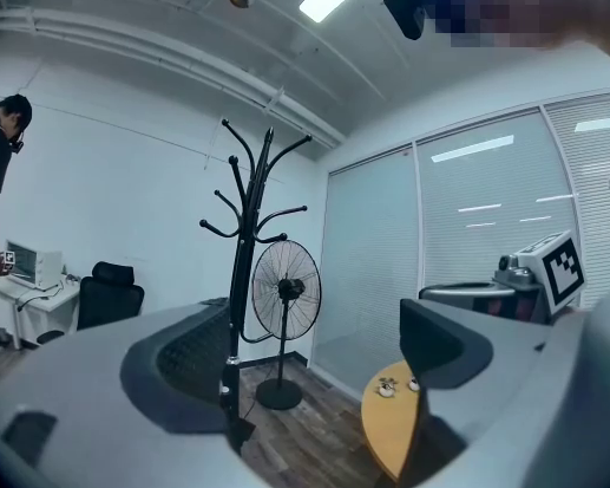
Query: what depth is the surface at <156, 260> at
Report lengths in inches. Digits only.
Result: 50.6
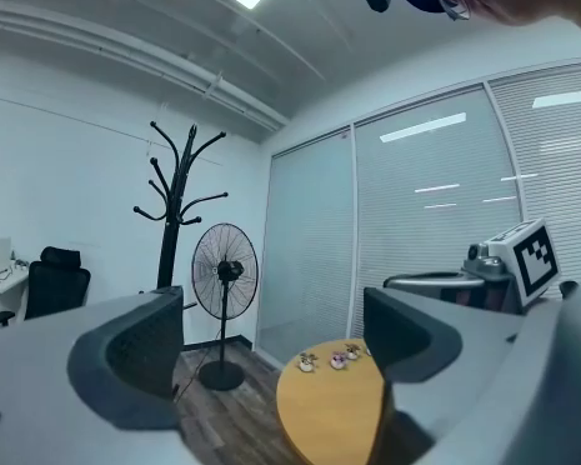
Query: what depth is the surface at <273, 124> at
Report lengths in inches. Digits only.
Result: 81.4
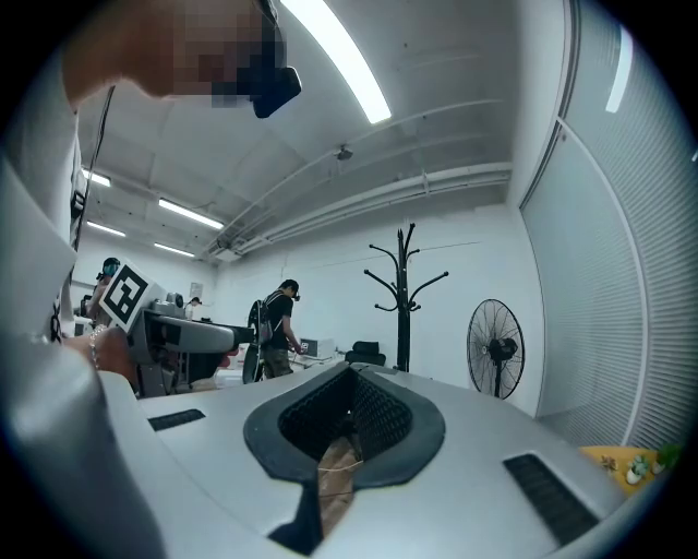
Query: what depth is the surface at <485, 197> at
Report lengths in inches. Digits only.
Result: 66.6
